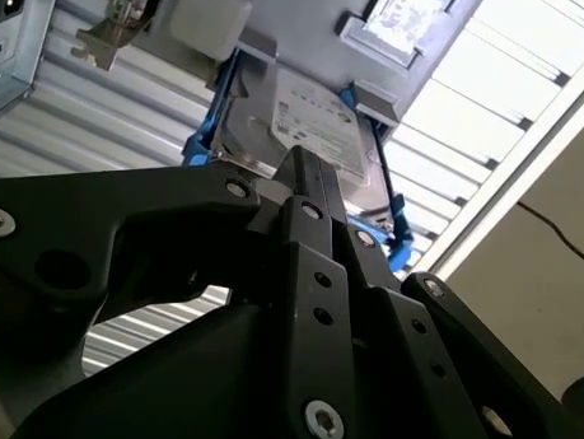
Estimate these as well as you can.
(1) In this image, is the surface at [337, 322] over 0.05 m away from the camera? (Y/N)
Solution: Y
(2) which of the surface at [113, 302] and the surface at [538, 199] does the camera see from farther away
Solution: the surface at [538, 199]
(3) Would you say the surface at [108, 87] or the surface at [140, 275] is farther from the camera?
Solution: the surface at [108, 87]
(4) How far does the surface at [583, 19] sit from the surface at [538, 199] in m?
Solution: 1.110 m
(5) Can you measure the surface at [108, 87] to the surface at [140, 275] in m?
Solution: 0.309 m
(6) How far away from the viewer does the surface at [113, 309] sit in m?
Solution: 0.092 m
(7) Depth estimate for the surface at [583, 19], please. (in m)
Solution: 0.334 m
(8) Report the point-to-point distance between the surface at [337, 322] and the surface at [113, 302]. (in m)
Solution: 0.040 m
